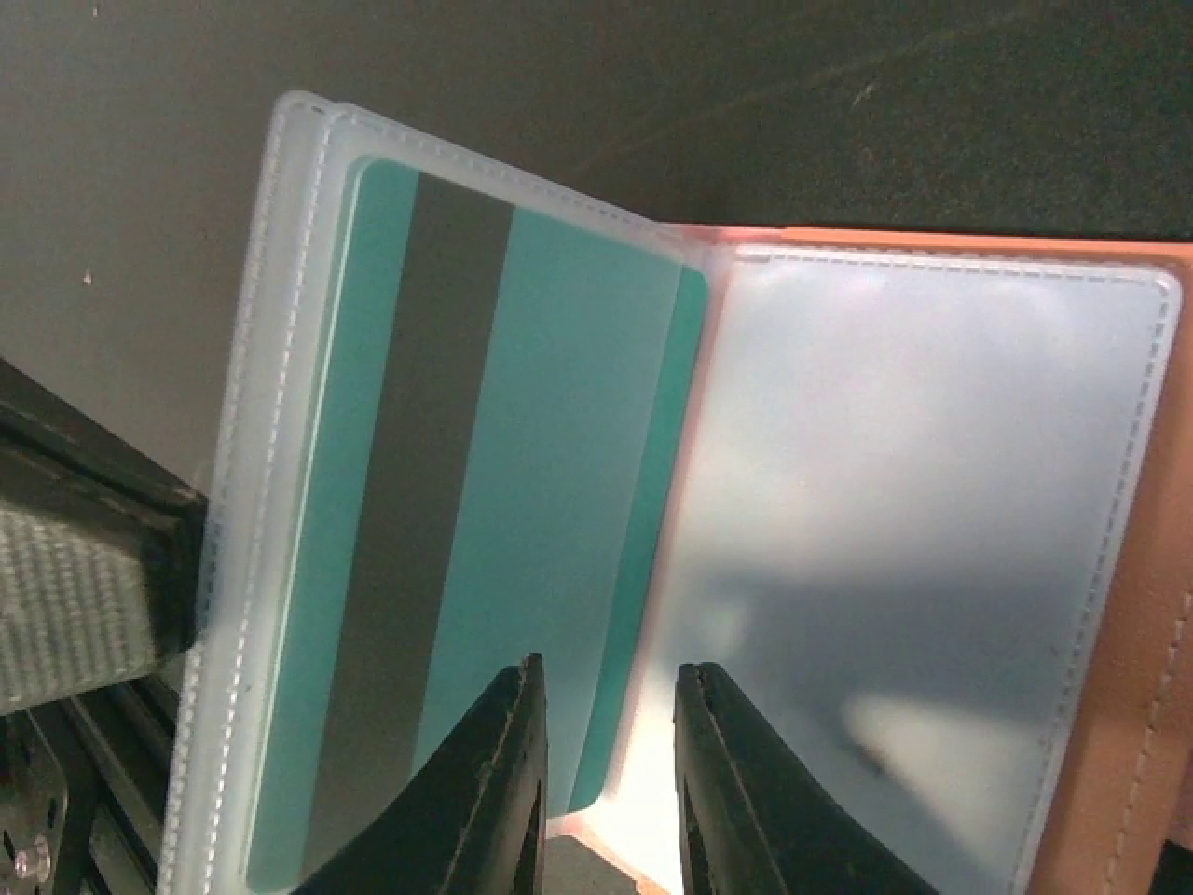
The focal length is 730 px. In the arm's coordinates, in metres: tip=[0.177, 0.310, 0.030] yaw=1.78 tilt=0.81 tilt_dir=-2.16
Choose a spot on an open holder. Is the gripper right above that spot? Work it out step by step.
Open holder: pixel (1141, 785)
Where the gripper would land: (680, 679)
Gap right in the picture ≈ 0.055 m
Gap up in the picture ≈ -0.005 m
Picture right, in the arm's axes = (cos(yaw), sin(yaw)) = (cos(1.78), sin(1.78)) = (-0.208, 0.978)
Picture up, in the arm's axes = (-sin(yaw), cos(yaw)) = (-0.978, -0.208)
Move = gap right * picture right + gap up * picture up = 0.055 * (-0.208, 0.978) + (-0.005) * (-0.978, -0.208) = (-0.007, 0.055) m
Goal = tip + move = (0.177, 0.310) + (-0.007, 0.055) = (0.170, 0.365) m
Distance to move = sqrt((-0.007)^2 + 0.055^2) = 0.055 m
Lined up (within 0.02 m)? 0.055 >= 0.02, so no
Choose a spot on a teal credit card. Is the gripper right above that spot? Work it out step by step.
Teal credit card: pixel (543, 468)
Where the gripper would land: (680, 679)
Gap right in the picture ≈ -0.004 m
Gap up in the picture ≈ 0.030 m
Picture right, in the arm's axes = (cos(yaw), sin(yaw)) = (cos(1.78), sin(1.78)) = (-0.208, 0.978)
Picture up, in the arm's axes = (-sin(yaw), cos(yaw)) = (-0.978, -0.208)
Move = gap right * picture right + gap up * picture up = -0.004 * (-0.208, 0.978) + 0.030 * (-0.978, -0.208) = (-0.029, -0.010) m
Goal = tip + move = (0.177, 0.310) + (-0.029, -0.010) = (0.148, 0.300) m
Distance to move = sqrt((-0.029)^2 + (-0.010)^2) = 0.031 m
Lined up (within 0.02 m)? 0.031 >= 0.02, so no
